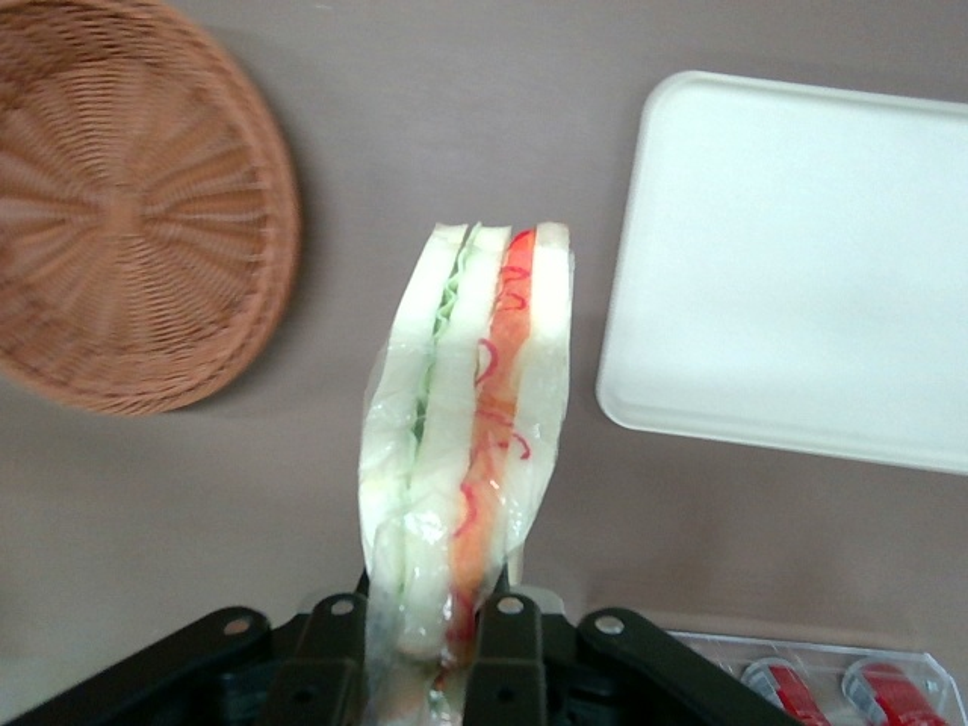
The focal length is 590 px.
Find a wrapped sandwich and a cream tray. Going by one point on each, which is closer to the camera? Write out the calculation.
Wrapped sandwich: at (469, 439), depth: about 14.0 cm
Cream tray: at (800, 273), depth: about 44.1 cm
Depths: 14.0 < 44.1
Closer: wrapped sandwich
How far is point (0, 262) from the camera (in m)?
0.458
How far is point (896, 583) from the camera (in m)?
0.501
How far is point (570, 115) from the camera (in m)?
0.425
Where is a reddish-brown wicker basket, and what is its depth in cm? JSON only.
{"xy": [129, 212], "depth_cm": 44.2}
